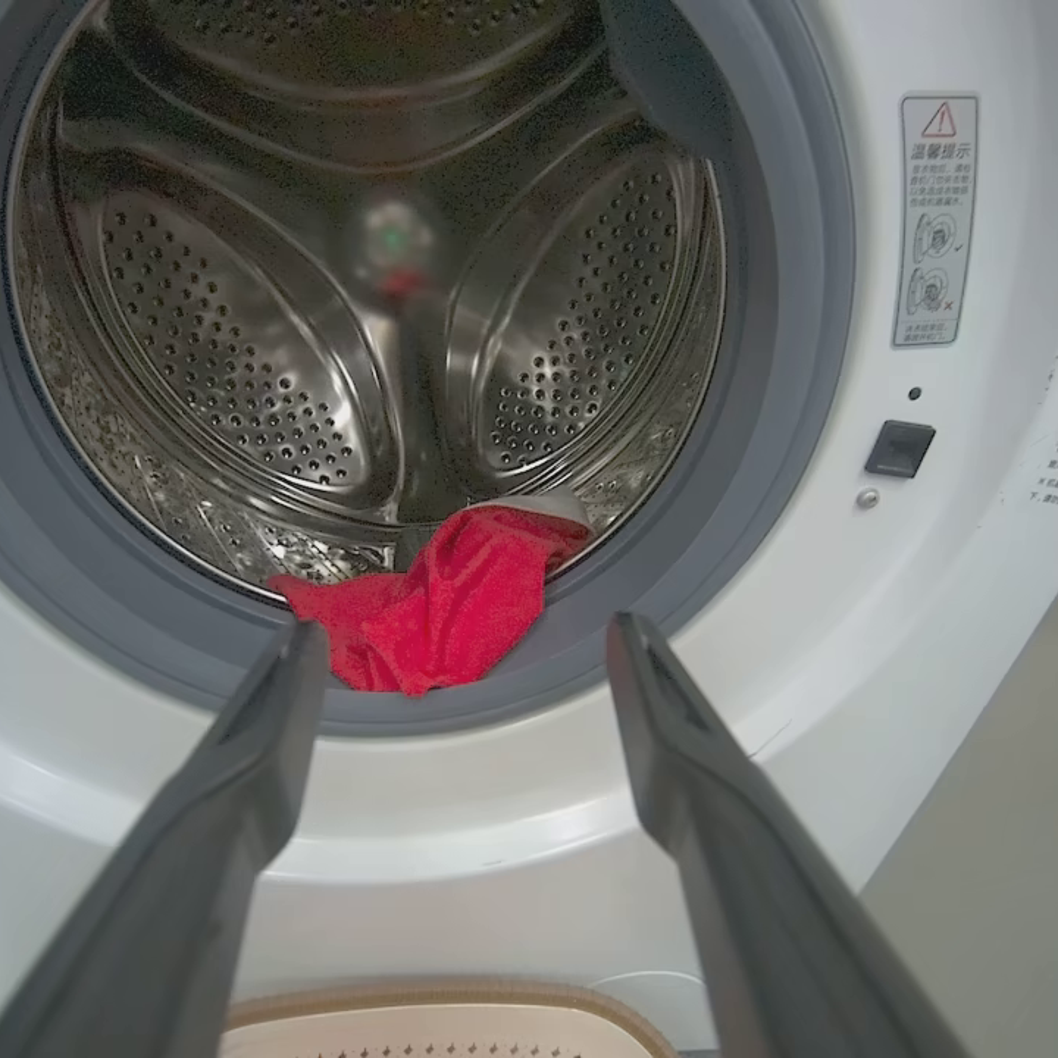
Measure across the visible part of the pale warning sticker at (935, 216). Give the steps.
Real span ≈ 7.9 cm
Edge pixels: (931, 347), (940, 94)
Span in the image = sqrt((940 - 931)^2 + (347 - 94)^2) = 253 px
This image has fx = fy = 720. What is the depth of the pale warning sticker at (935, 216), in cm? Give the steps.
Distance = focal length * real span / span in the image = 720 * 7.9 / 253 = 22.5 cm
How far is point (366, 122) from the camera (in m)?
0.499
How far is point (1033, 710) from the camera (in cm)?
95.9
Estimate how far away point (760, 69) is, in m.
0.202
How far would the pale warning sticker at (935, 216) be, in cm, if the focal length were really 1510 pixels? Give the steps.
Distance = focal length * real span / span in the image = 1510 * 7.9 / 253 = 47.2 cm
